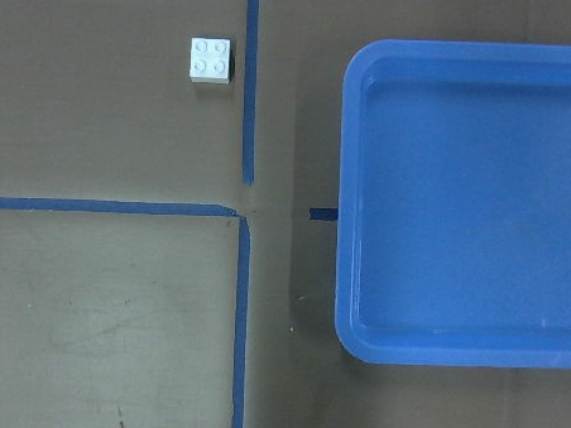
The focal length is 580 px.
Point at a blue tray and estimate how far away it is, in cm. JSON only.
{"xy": [494, 198], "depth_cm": 51.1}
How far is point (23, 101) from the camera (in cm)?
51.1
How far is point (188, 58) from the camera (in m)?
0.509
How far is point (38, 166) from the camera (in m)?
0.513
